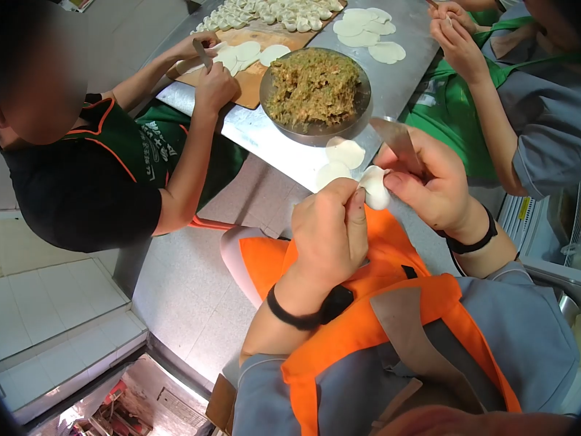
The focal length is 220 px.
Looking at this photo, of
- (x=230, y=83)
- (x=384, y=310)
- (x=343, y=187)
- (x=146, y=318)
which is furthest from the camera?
(x=146, y=318)

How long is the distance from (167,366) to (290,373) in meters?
1.63

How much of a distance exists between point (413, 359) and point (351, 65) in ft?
1.40

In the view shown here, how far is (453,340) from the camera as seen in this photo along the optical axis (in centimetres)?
15.9

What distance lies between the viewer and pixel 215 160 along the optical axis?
0.58 meters

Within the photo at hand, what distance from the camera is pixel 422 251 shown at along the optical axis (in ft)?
3.24

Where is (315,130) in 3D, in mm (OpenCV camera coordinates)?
(51, -182, 437)

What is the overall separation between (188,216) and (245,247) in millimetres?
210

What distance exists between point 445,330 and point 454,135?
0.46 metres

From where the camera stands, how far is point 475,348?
131 mm

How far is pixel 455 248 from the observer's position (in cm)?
24.7

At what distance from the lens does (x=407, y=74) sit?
405mm

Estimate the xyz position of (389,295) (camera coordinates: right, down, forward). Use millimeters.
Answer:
(121, 94, 243)

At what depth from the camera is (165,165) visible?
1.581 ft

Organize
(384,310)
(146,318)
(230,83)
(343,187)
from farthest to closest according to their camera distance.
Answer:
(146,318)
(230,83)
(384,310)
(343,187)

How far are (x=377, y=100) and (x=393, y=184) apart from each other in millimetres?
362

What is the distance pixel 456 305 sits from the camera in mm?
177

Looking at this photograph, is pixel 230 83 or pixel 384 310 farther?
pixel 230 83

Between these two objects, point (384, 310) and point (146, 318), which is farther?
point (146, 318)

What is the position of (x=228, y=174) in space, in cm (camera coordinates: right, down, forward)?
(-19.7, -13.8, 67.9)

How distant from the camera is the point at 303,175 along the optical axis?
446 millimetres

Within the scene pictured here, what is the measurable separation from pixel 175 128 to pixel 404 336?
2.162 ft
